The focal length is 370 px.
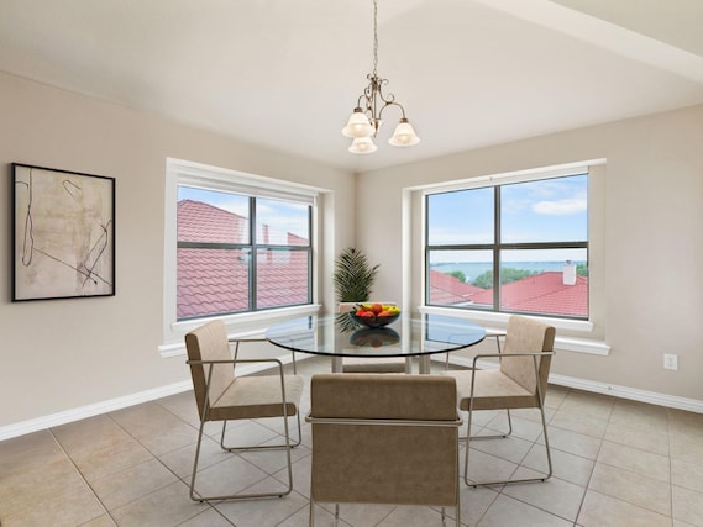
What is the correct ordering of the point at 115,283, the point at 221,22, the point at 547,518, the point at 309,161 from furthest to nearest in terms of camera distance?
the point at 309,161, the point at 115,283, the point at 221,22, the point at 547,518

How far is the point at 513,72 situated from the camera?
2.48 m

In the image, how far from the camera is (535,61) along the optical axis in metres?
2.34

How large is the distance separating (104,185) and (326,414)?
8.95 ft

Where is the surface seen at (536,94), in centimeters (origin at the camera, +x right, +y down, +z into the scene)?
(140, -128, 274)

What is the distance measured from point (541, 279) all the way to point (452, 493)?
10.0ft

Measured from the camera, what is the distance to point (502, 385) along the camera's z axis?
214cm

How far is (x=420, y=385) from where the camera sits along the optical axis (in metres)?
1.24

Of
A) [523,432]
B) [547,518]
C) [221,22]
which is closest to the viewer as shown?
[547,518]

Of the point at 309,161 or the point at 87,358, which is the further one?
the point at 309,161

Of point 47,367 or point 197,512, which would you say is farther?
point 47,367

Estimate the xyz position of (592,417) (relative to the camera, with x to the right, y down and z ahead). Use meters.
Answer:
(1.85, 1.18, 2.76)

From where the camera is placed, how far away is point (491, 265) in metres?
4.16

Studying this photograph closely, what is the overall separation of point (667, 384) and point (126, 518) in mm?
3807

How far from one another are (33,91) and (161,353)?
2.18 meters

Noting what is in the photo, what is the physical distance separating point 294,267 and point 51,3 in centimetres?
324

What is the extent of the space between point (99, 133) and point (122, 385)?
2027mm

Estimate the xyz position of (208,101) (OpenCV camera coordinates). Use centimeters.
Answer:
(-115, -130, 297)

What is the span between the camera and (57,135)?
2.71 m

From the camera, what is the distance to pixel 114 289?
9.82 ft

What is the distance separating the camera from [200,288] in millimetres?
3786

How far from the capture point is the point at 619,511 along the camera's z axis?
1738 mm

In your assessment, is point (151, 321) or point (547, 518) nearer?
point (547, 518)
